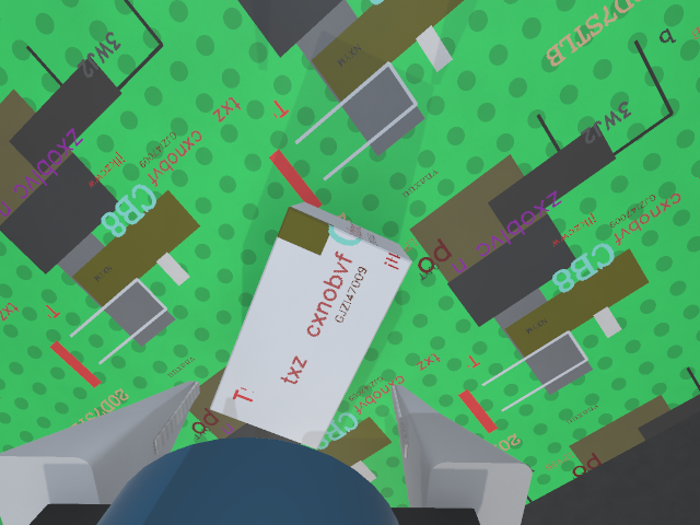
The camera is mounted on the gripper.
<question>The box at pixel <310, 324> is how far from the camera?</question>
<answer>5.7 inches.</answer>
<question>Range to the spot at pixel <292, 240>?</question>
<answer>5.3 inches.</answer>
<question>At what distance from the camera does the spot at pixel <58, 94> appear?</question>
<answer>6.5 inches.</answer>
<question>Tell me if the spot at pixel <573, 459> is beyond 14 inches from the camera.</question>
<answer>No.</answer>
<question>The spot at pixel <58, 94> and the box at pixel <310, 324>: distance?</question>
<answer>7.1 inches.</answer>
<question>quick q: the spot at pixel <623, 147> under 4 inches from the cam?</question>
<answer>No.</answer>
